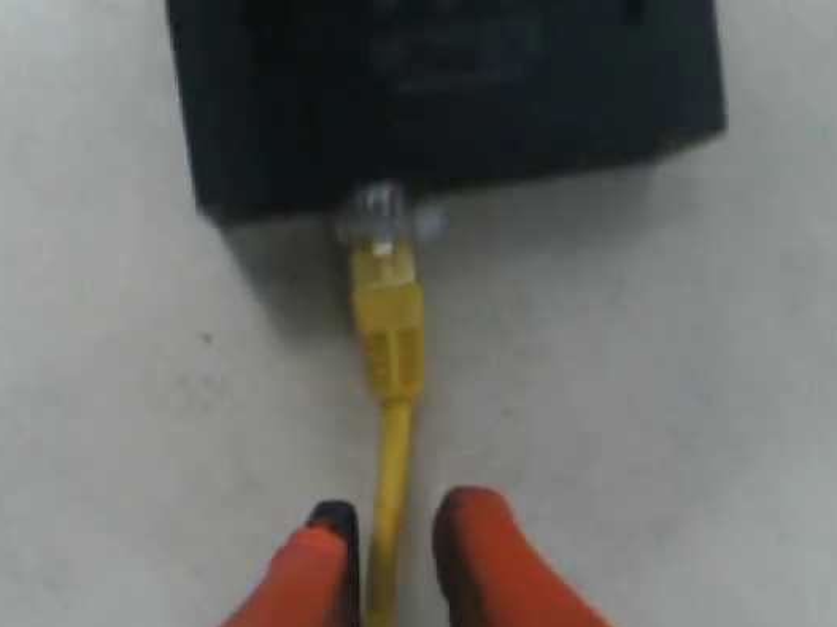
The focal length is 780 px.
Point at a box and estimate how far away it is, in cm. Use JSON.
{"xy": [447, 96], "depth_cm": 12.1}
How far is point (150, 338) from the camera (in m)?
0.141
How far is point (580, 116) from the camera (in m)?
0.126
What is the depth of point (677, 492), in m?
0.152
